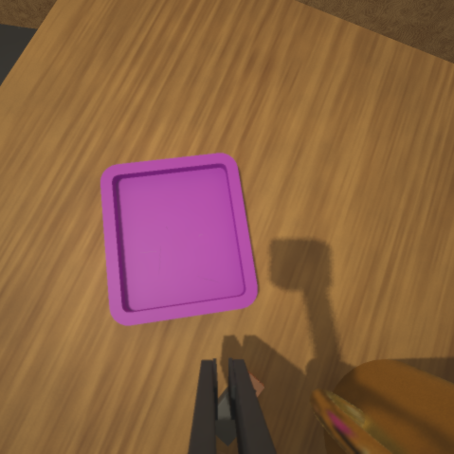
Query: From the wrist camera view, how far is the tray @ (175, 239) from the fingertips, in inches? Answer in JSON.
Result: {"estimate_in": 3.2}
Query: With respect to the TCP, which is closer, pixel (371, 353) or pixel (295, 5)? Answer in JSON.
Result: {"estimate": "pixel (371, 353)"}
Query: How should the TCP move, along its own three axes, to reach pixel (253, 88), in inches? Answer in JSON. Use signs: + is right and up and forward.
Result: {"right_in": 1.1, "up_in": 5.7, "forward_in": 4.4}
